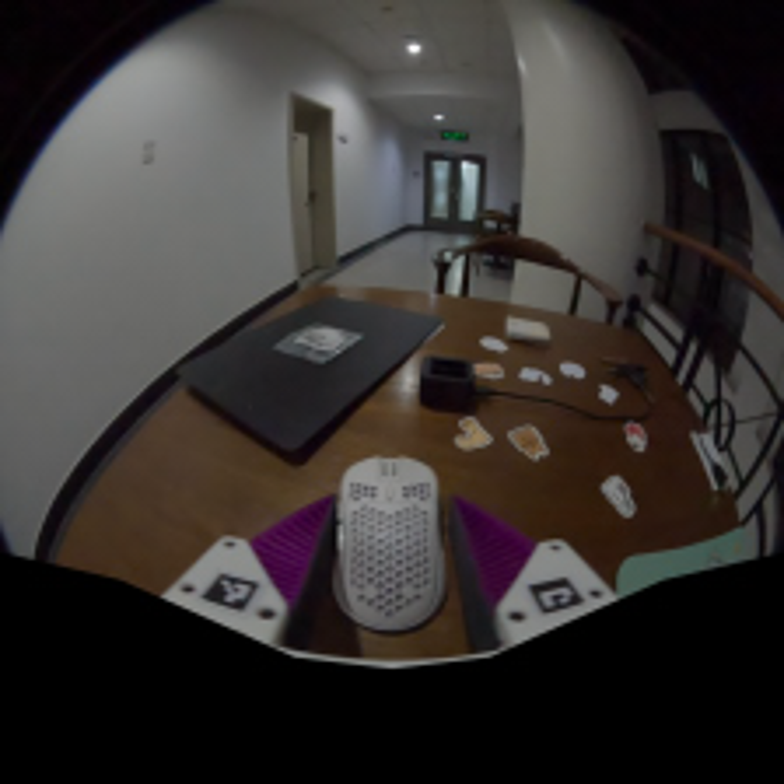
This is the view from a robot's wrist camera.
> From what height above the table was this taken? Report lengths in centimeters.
18.9 centimeters
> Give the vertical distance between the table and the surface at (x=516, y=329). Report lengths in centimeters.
1.7 centimeters
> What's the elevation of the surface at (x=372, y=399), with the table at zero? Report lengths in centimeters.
0.0 centimeters
